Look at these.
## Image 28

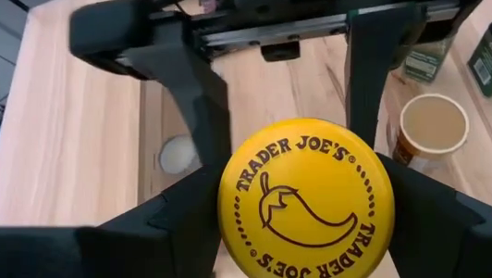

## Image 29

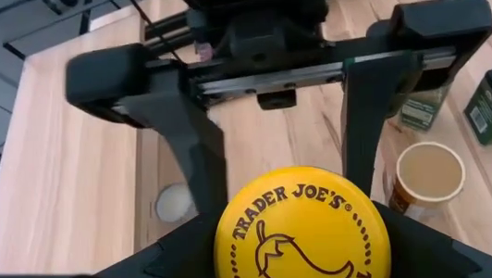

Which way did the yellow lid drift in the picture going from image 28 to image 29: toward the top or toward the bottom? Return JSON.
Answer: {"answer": "toward the bottom"}
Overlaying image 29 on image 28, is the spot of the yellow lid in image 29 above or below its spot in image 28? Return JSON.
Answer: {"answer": "below"}
